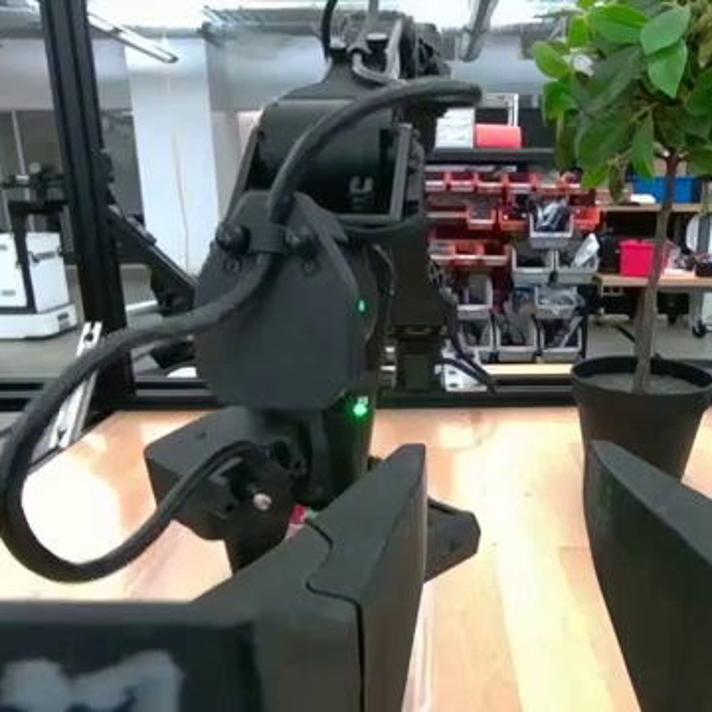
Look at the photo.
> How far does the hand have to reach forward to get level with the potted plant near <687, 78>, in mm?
Around 334 millimeters forward.
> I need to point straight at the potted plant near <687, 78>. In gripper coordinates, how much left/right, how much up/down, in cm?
It's 14.1 centimeters to the right and 8.0 centimeters up in the gripper's frame.
